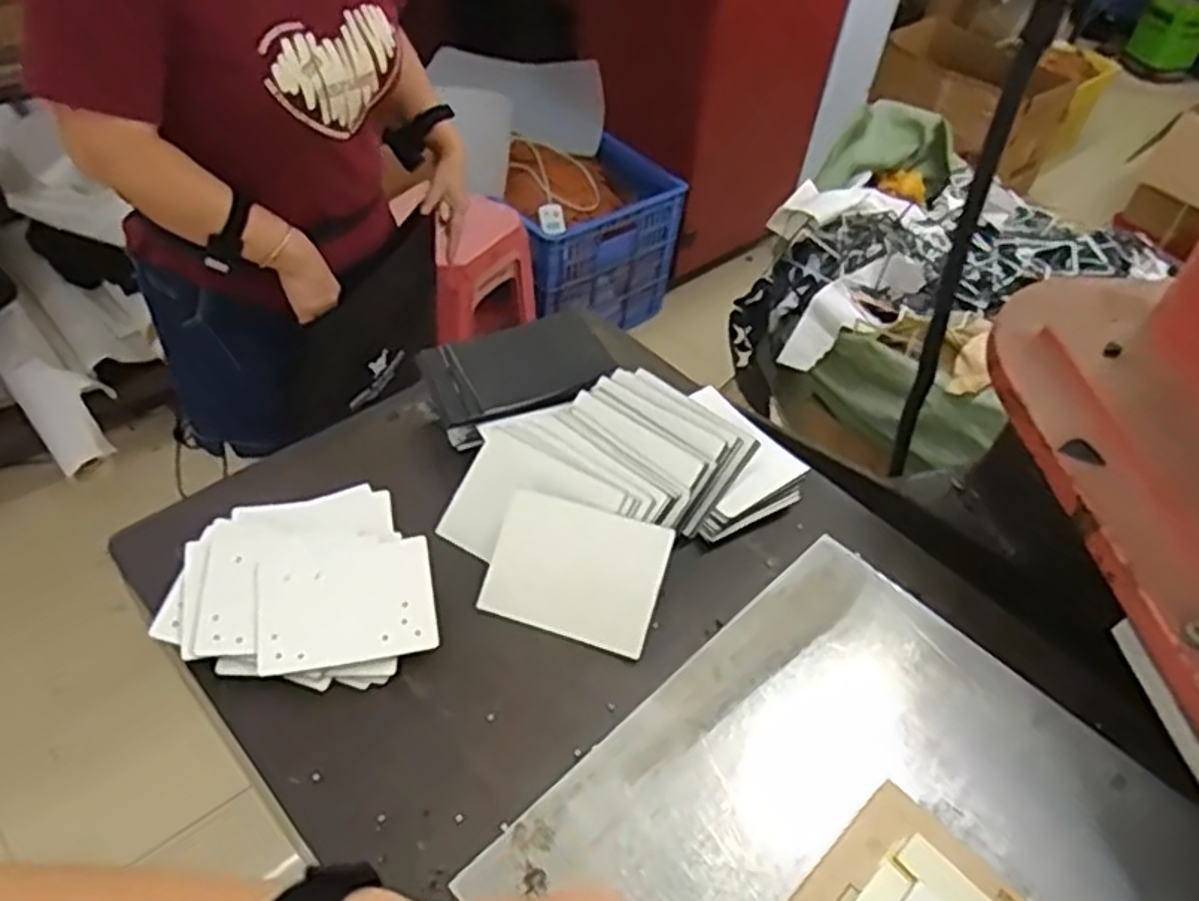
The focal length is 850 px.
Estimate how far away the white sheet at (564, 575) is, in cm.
53.7
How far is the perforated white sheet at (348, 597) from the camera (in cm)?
50.4
